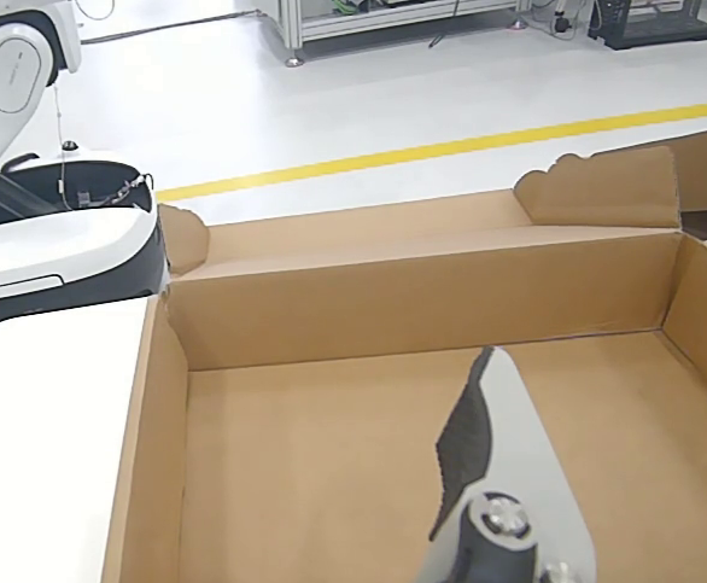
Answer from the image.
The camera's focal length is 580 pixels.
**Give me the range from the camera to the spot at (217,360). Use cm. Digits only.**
37.7

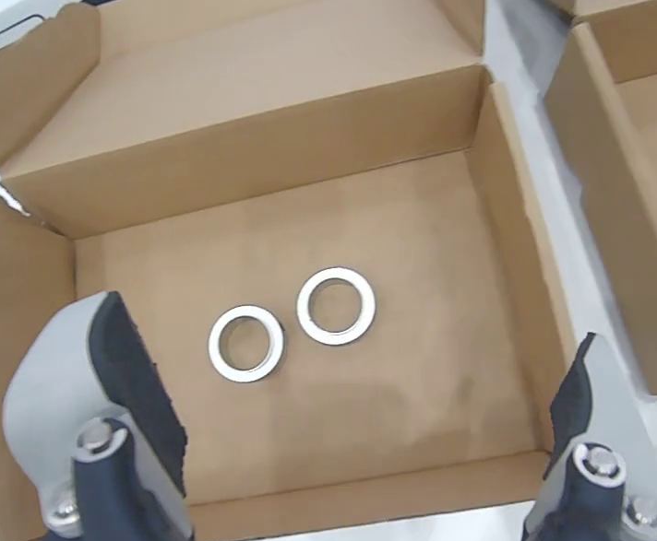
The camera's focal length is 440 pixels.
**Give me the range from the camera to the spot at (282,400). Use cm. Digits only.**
28.1

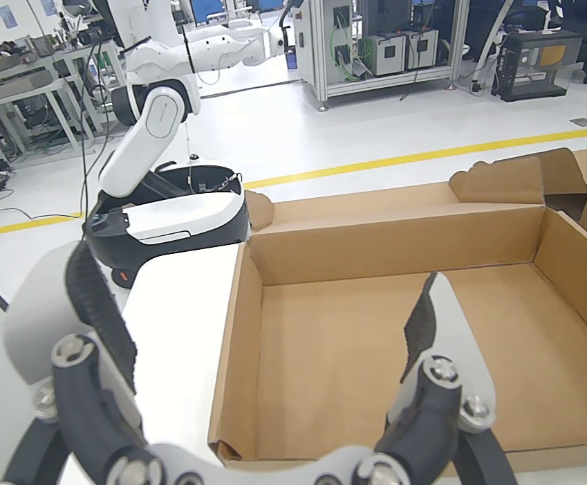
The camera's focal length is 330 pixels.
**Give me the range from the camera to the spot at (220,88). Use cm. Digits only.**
392.5

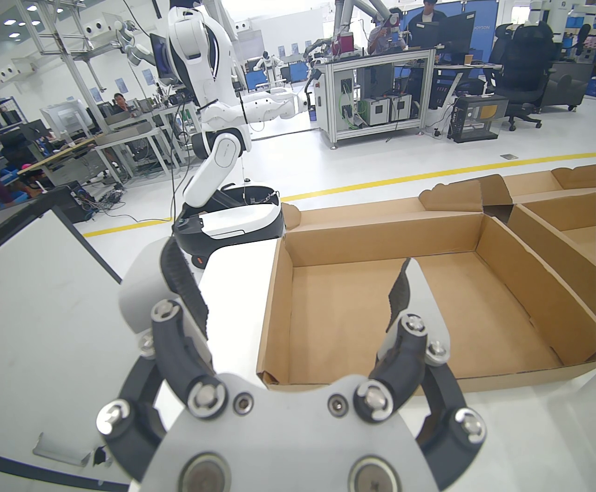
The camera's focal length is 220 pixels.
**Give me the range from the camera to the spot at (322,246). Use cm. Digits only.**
37.5

